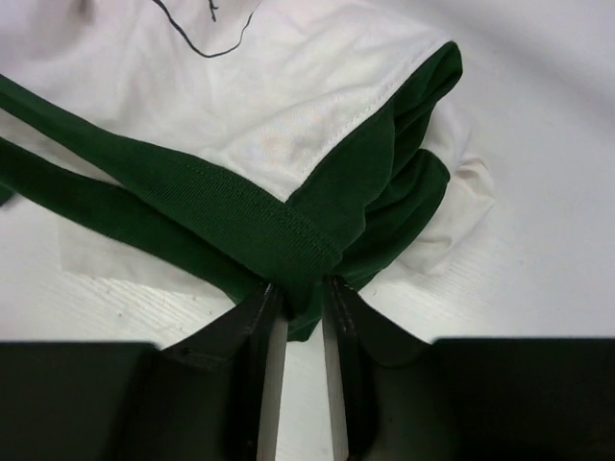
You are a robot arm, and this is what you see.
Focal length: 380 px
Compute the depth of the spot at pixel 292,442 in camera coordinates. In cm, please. About 29.7 centimetres.
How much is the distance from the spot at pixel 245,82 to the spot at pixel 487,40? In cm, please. About 20.5 centimetres.
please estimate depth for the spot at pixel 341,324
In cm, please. About 9.1 centimetres.
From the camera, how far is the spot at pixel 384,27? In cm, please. About 17.1 centimetres.
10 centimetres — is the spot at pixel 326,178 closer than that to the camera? Nope.
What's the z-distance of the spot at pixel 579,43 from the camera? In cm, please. About 28.7 centimetres.
